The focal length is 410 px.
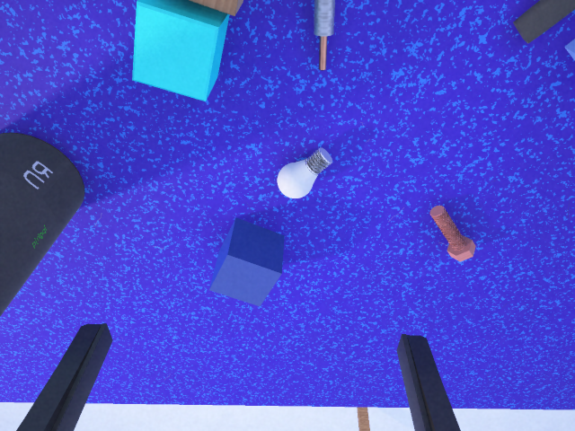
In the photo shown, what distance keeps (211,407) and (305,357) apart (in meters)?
1.51

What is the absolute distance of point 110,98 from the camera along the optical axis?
0.23 m

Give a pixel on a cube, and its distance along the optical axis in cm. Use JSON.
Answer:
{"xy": [248, 262], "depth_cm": 26.0}

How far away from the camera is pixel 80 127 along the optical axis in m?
0.25

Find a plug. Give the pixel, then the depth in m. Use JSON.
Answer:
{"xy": [323, 27], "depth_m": 0.197}

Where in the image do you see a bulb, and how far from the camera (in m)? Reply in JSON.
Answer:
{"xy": [303, 174], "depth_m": 0.240}

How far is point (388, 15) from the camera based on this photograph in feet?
0.66

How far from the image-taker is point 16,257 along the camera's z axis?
206mm

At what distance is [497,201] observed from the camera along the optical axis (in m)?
0.27

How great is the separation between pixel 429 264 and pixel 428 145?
102 millimetres

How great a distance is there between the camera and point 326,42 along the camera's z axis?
0.672 ft

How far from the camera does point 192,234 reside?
29.7cm

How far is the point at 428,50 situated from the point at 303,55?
2.55 inches

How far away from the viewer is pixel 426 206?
27.3 cm

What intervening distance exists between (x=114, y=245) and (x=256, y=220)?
11.2 centimetres

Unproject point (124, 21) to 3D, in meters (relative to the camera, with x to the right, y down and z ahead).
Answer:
(-0.083, -0.099, 0.208)

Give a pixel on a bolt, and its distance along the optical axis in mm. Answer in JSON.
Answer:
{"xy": [456, 240], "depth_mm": 275}

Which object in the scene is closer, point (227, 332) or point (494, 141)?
point (494, 141)

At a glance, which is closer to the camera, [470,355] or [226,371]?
[470,355]

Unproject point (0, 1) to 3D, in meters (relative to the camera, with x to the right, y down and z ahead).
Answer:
(-0.144, -0.108, 0.205)

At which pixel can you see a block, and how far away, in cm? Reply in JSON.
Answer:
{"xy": [178, 46], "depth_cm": 18.1}

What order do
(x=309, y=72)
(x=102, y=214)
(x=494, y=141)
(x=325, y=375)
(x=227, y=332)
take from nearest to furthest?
1. (x=309, y=72)
2. (x=494, y=141)
3. (x=102, y=214)
4. (x=227, y=332)
5. (x=325, y=375)
